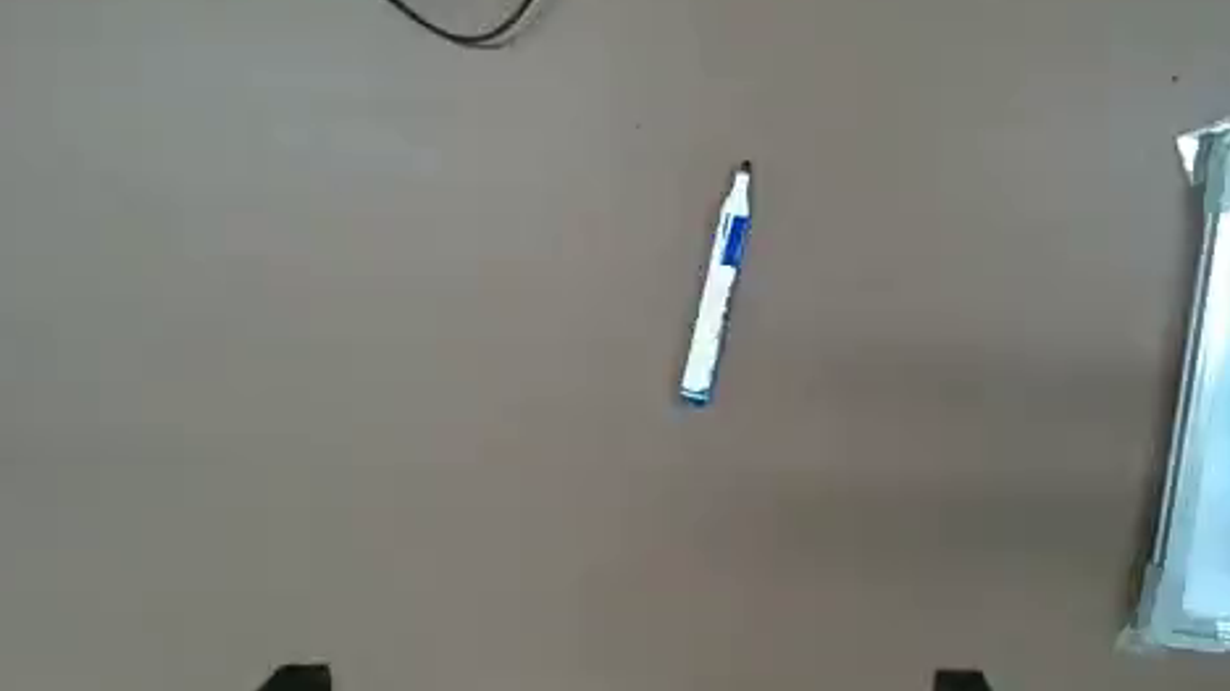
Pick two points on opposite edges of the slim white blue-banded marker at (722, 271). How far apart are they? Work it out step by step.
True size ≈ 13.5 cm
Edge pixels: (693, 403), (747, 162)
Size in the image = √((747 − 693)² + (403 − 162)²) = 247 px
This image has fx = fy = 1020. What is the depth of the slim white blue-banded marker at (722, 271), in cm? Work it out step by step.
Depth = focal length × true size ÷ size in the image = 1020 × 13.5 ÷ 247 = 55.7 cm
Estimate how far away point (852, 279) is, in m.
0.57
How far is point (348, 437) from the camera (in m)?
0.57
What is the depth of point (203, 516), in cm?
57.6
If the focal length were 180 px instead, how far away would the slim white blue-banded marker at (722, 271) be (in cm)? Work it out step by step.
Depth = focal length × true size ÷ size in the image = 180 × 13.5 ÷ 247 = 9.8 cm
